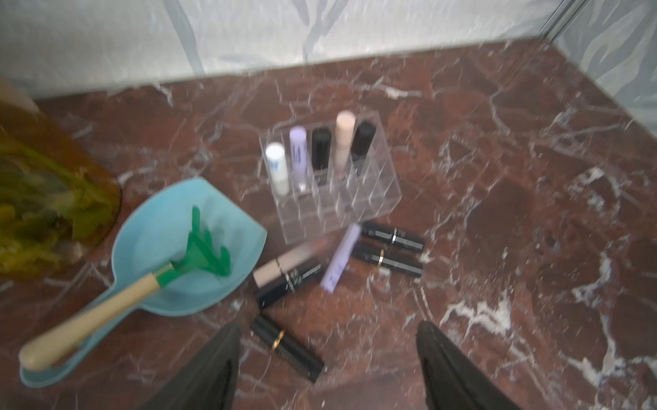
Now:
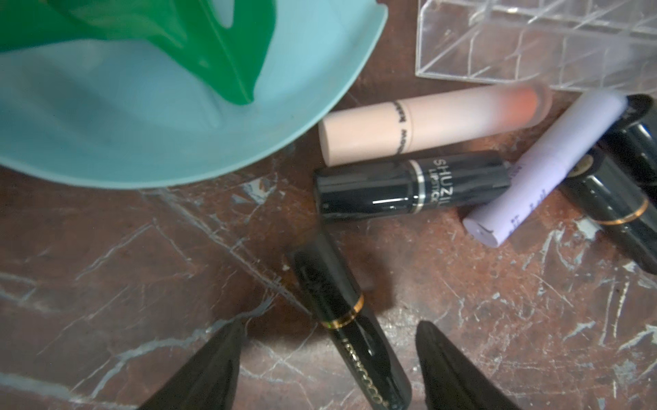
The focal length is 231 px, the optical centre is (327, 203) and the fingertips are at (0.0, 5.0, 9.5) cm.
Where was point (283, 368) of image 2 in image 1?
[259, 387]
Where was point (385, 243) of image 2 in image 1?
[292, 308]
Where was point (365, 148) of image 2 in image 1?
[268, 277]
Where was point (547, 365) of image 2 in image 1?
[401, 347]
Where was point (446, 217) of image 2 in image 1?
[315, 289]
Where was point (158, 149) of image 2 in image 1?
[200, 299]
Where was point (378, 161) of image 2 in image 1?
[276, 279]
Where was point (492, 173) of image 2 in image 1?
[314, 267]
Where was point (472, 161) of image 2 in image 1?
[306, 266]
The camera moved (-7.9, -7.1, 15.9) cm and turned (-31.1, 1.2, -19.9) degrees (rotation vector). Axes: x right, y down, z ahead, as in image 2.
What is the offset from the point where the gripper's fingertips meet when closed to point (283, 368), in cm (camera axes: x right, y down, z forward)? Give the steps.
In image 1: (259, 387)
Lens distortion: small
With the camera's turn undone = (259, 387) rotated by (31.1, -1.2, 19.9) degrees = (239, 209)
Shift in y = 209 - 368 = -159 px
Pixels from centre = 209 - 203 = 6 px
Depth = (focal length * move down - pixels from centre * move ahead) / shift = (231 * (-7.1) - 6 * 15.9) / (-159) = (-1640.1 - 95.4) / (-159) = -1735.5 / (-159) = 10.9 cm
Right of the camera ≈ -2.1 cm
Down from the camera ≈ 7.3 cm
Offset = (right, down, depth) - fingertips = (-2.1, 7.3, 10.9) - (0.0, 5.0, 9.5) = (-2.1, 2.3, 1.4) cm
Is that point where the fingertips would close? no
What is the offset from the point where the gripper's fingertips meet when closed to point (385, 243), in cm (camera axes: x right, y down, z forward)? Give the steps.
In image 1: (292, 308)
Lens distortion: small
With the camera's turn undone = (292, 308) rotated by (31.1, -1.2, 19.9) degrees = (279, 161)
Shift in x = 279 - 385 = -106 px
Pixels from centre = 279 - 327 = -48 px
Depth = (focal length * move right - pixels from centre * move ahead) / shift = (231 * (-7.9) - (-48) * 15.9) / (-106) = (-1824.9 - (-763.2)) / (-106) = -1061.7 / (-106) = 10.0 cm
Right of the camera = (x - centre x) * depth / focal length = (385 - 327) * 10.0 / 231 = 2.5 cm
Down from the camera = (y - centre y) * depth / focal length = (243 - 203) * 10.0 / 231 = 1.7 cm
Offset = (right, down, depth) - fingertips = (2.5, 1.7, 10.0) - (0.0, 5.0, 9.5) = (2.5, -3.3, 0.5) cm
Is that point where the fingertips would close? no
